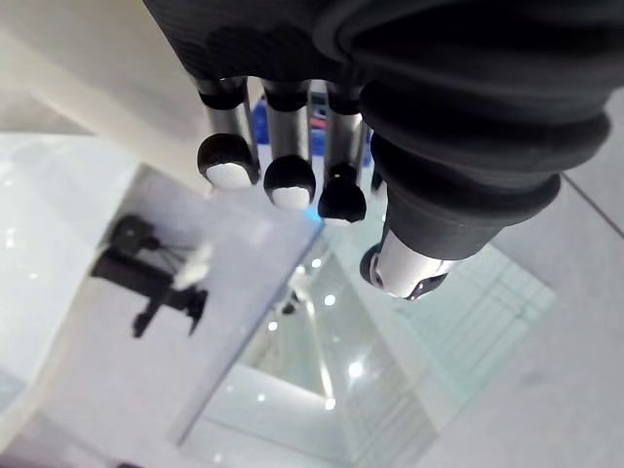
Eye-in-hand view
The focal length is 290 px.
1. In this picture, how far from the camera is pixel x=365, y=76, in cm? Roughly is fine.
8
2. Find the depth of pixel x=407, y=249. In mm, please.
97
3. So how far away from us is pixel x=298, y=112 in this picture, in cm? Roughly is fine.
11
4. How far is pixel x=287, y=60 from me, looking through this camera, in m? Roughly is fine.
0.08
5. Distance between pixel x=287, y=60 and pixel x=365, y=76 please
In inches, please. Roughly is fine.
1
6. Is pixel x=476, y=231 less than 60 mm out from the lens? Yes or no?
No
